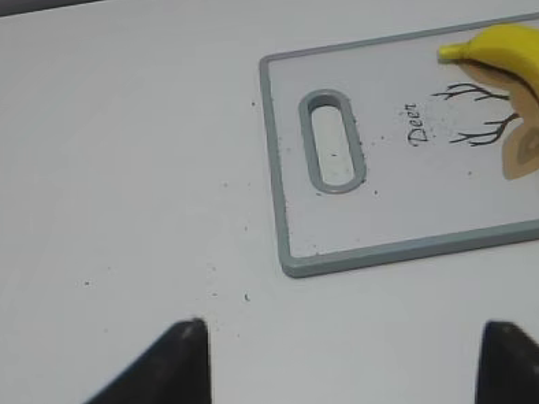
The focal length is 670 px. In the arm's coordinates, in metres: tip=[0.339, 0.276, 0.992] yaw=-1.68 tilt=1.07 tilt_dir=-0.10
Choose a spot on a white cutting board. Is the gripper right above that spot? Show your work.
White cutting board: at (300, 212)
Spot straight below the gripper: below the image
Error right in the image: about -0.028 m
Error up in the image: about 0.223 m
Image right, in the arm's axes = (cos(yaw), sin(yaw)) = (cos(-1.68), sin(-1.68)) = (-0.109, -0.994)
Image up, in the arm's axes = (-sin(yaw), cos(yaw)) = (0.994, -0.109)
Move = error right * image right + error up * image up = -0.028 * (-0.109, -0.994) + 0.223 * (0.994, -0.109) = (0.225, 0.004) m
Goal = tip + move = (0.339, 0.276) + (0.225, 0.004) = (0.564, 0.280) m
Length of the move = sqrt(0.225^2 + 0.004^2) = 0.225 m
Lined up (within 0.02 m)? 0.225 >= 0.02, so no
